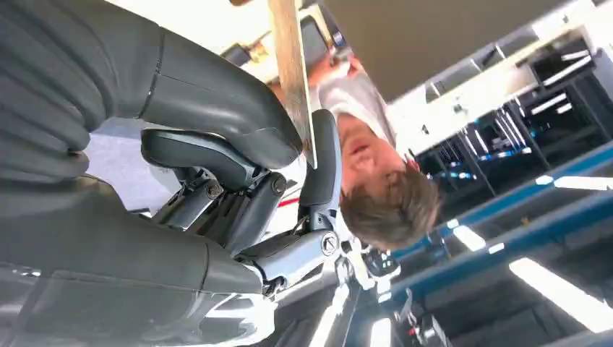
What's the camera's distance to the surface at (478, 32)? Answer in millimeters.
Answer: That's 345 millimeters.
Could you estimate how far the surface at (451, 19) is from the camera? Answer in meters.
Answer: The camera is 0.360 meters from the surface at (451, 19).
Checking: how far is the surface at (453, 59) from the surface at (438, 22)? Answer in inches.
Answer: It's about 2.2 inches.
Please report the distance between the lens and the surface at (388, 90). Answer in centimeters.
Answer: Maybe 36.6 centimeters.
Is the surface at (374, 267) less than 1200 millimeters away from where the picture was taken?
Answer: No.
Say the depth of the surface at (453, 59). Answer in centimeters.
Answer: About 34.7 centimeters.
